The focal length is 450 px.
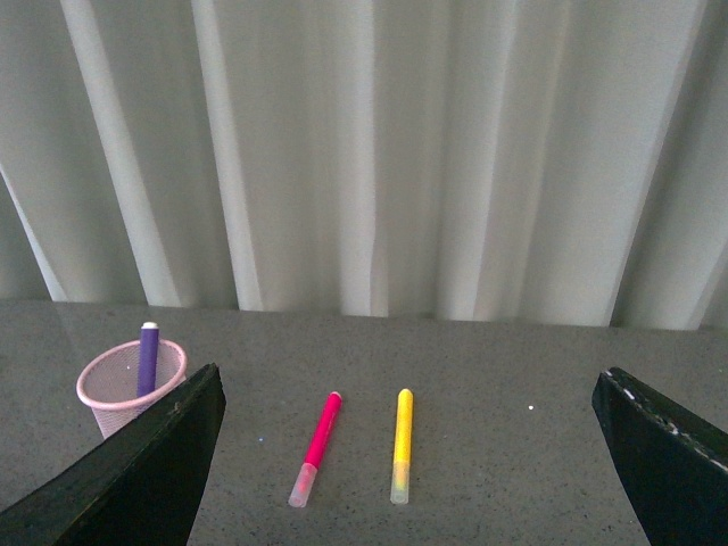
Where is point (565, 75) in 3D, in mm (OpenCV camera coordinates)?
(228, -230, 508)

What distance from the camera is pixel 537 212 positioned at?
0.59m

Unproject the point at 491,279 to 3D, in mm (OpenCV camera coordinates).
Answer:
(174, 1, 619)

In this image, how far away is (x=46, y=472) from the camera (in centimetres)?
42.4

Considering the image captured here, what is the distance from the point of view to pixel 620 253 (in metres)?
0.57

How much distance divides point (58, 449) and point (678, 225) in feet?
2.46

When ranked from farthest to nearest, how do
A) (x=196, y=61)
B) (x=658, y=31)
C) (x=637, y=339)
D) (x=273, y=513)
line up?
(x=637, y=339)
(x=196, y=61)
(x=658, y=31)
(x=273, y=513)

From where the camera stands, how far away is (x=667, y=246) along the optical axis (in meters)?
0.58

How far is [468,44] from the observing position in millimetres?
498

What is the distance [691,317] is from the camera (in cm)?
59.8

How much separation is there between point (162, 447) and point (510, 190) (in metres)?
0.55

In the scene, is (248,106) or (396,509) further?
(248,106)

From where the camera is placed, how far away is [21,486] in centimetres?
41.2

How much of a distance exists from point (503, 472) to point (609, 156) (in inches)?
14.86

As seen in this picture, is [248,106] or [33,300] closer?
[248,106]

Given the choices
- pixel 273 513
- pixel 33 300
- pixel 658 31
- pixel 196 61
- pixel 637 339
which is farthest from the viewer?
pixel 33 300

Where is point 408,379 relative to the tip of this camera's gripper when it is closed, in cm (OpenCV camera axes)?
(4.5, 9.6, 43.3)

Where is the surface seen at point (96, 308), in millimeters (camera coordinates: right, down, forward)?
(-401, 45, 672)

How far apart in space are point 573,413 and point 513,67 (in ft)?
1.23

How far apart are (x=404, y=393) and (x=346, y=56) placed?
375mm

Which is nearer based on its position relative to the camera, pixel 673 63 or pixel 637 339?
pixel 673 63

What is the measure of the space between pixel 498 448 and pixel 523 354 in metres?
0.17

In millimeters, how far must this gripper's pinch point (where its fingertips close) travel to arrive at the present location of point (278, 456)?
378

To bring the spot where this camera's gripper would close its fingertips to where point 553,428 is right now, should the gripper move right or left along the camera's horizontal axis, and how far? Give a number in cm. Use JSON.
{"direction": "right", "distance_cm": 18.6}

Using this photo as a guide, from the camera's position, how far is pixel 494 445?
445mm

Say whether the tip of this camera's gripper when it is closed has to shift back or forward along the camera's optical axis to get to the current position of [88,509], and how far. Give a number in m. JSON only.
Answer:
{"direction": "back", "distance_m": 0.040}

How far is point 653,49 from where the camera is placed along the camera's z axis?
0.47 meters
